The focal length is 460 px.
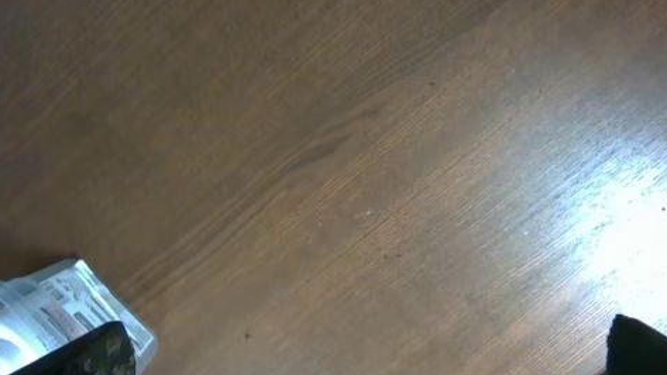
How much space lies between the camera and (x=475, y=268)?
39.1 cm

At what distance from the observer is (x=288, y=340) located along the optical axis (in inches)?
16.14

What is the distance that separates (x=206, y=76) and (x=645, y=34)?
355 millimetres

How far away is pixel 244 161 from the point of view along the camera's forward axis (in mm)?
385

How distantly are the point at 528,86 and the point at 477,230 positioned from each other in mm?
126

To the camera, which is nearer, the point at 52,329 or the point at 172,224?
the point at 52,329

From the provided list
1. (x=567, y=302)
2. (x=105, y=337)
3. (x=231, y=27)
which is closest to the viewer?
(x=105, y=337)

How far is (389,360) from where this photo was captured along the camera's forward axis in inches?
16.09

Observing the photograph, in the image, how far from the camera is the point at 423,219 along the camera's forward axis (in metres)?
0.386

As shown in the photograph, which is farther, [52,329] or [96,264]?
[96,264]

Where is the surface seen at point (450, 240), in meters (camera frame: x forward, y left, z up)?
(0.388, -0.100, -0.045)

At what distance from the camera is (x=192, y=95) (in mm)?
377

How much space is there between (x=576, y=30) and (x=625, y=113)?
0.262 feet

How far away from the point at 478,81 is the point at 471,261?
15.2 cm

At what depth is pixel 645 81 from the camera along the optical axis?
1.173ft

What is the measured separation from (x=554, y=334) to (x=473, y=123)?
20.3cm

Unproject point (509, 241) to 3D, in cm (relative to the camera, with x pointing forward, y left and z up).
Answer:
(38.6, -15.1, -4.6)

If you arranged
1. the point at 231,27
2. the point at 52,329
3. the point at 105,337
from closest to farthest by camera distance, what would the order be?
the point at 105,337, the point at 52,329, the point at 231,27

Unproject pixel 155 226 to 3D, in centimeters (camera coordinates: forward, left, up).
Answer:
(39.7, 15.1, -3.3)

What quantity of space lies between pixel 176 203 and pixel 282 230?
0.092 m

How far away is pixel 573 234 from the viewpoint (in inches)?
15.03

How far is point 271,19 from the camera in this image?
1.196 ft

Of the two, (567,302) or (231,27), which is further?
(567,302)
